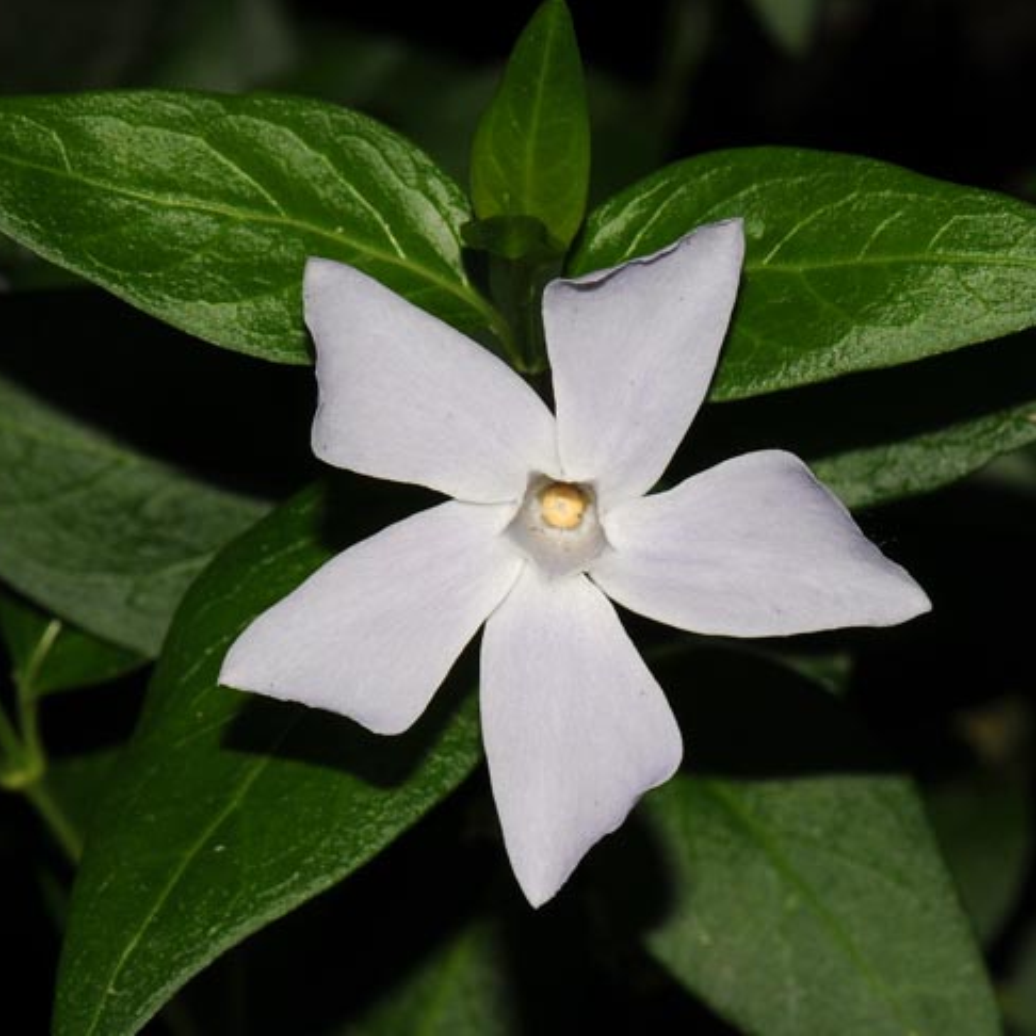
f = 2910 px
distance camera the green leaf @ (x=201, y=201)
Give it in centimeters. About 18.1 centimeters from the camera.
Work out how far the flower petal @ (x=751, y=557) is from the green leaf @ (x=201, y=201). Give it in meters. About 0.041 meters, straight-line.
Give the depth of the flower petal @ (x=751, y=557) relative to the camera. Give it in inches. Estimated at 6.9 inches.
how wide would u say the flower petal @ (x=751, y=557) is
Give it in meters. It's about 0.011 meters across.
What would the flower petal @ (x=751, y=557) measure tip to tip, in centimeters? Looks like 2.0 centimeters.
